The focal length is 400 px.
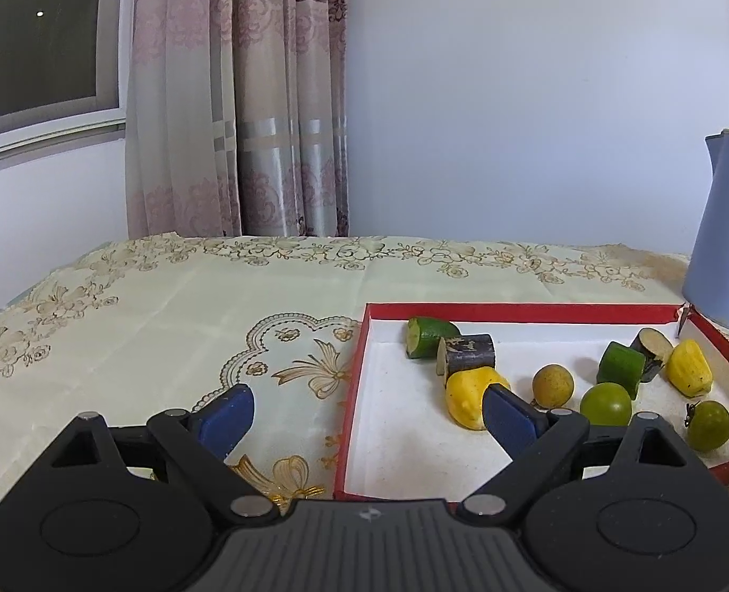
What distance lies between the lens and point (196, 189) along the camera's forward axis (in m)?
0.742

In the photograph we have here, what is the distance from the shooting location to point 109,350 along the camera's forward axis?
12.13 inches

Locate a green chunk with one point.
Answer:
(428, 336)

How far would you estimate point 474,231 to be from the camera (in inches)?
44.63

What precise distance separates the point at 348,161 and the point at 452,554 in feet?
4.223

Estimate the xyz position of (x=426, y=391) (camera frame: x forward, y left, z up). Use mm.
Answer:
(266, -42, -65)

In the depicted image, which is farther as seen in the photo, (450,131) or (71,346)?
(450,131)

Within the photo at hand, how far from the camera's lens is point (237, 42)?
2.293 feet

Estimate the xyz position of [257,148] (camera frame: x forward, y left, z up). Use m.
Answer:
(0.808, 0.235, 0.321)

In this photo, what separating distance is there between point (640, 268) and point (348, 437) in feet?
1.619

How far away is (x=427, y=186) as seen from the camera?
1.151m

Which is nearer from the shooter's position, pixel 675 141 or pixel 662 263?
pixel 662 263

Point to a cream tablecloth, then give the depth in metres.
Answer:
(160,312), 0.371 metres

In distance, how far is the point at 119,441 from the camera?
0.269ft

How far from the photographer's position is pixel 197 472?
6.9 centimetres

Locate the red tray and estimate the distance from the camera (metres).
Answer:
[521, 312], 0.311 metres

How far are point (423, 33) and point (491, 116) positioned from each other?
1.053 ft

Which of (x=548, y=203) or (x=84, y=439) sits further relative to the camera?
(x=548, y=203)

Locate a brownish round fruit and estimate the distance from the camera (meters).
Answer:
[553,385], 0.229 meters

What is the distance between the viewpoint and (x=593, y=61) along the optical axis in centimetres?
75.7

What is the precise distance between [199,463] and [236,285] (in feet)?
1.213
